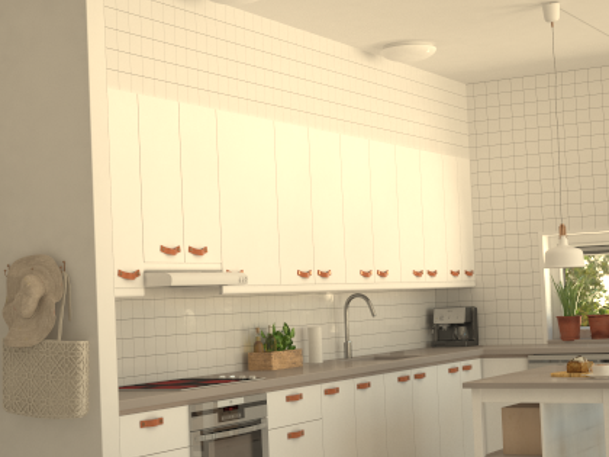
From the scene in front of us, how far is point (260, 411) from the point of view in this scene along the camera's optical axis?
638 centimetres

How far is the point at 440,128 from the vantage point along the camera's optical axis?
30.6ft

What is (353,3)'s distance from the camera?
273 inches

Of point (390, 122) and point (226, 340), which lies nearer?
point (226, 340)

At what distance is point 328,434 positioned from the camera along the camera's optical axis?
7030 millimetres

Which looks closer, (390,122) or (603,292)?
(390,122)

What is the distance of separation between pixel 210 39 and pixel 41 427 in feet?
7.62

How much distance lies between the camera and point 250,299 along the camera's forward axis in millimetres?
7474

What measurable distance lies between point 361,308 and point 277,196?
1824 millimetres

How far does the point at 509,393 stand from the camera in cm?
660

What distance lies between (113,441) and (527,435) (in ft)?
7.88

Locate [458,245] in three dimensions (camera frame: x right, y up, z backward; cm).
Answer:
(112, -13, -946)

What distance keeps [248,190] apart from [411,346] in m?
2.95

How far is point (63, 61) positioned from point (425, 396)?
381 cm

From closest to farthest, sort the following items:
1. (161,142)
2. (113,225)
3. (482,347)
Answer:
(113,225) → (161,142) → (482,347)

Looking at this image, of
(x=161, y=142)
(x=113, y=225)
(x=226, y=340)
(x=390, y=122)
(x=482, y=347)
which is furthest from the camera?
(x=482, y=347)

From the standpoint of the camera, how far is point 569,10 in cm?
741

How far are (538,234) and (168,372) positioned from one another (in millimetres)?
3760

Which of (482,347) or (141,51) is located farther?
(482,347)

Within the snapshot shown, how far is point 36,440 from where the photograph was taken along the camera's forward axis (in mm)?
5365

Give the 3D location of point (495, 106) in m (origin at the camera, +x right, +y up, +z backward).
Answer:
(1.42, 0.91, -9.69)

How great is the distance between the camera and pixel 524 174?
377 inches

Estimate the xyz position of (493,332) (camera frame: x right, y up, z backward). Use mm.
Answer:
(1404, -779, -9640)
